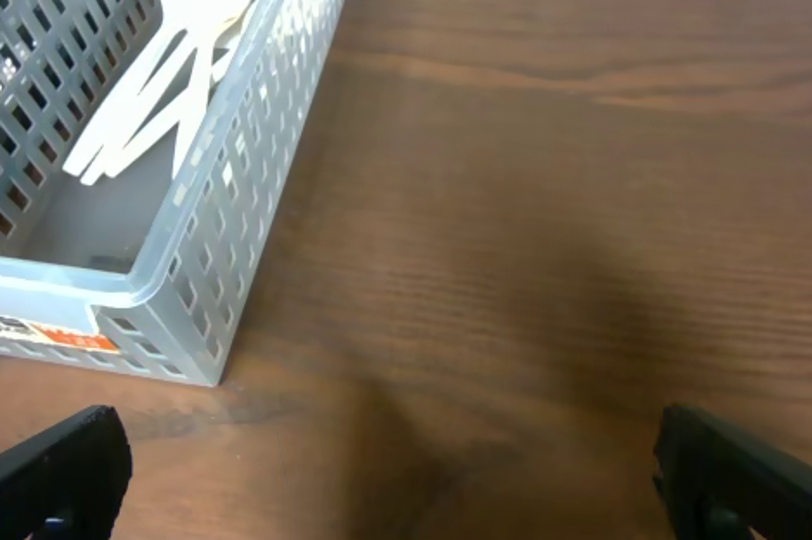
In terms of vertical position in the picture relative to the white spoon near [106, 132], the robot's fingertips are further down.
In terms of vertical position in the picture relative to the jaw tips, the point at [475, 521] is further down.
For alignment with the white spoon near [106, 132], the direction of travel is left.
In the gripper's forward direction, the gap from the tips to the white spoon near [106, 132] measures 19 centimetres.
